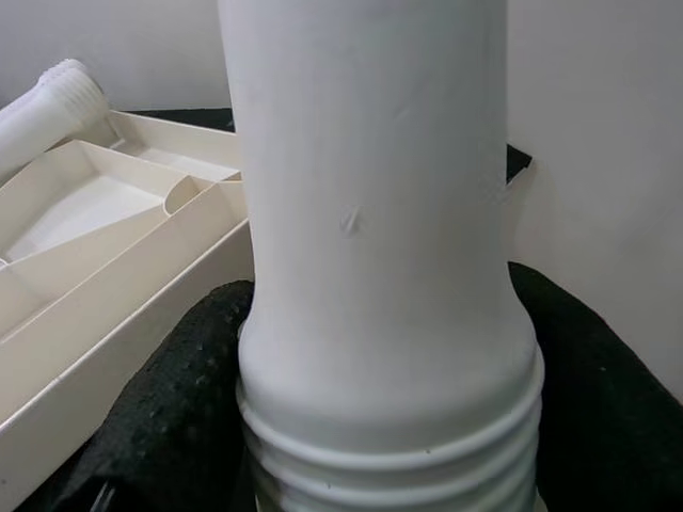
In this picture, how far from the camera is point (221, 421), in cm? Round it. About 6 cm from the camera.
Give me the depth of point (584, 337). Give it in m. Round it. The camera is 0.07 m from point (584, 337).
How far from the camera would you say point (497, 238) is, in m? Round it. 0.06 m or so.
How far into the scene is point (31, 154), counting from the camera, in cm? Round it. Maybe 35 cm.
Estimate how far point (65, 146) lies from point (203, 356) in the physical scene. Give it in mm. I get 388 mm.
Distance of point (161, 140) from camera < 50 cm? Yes
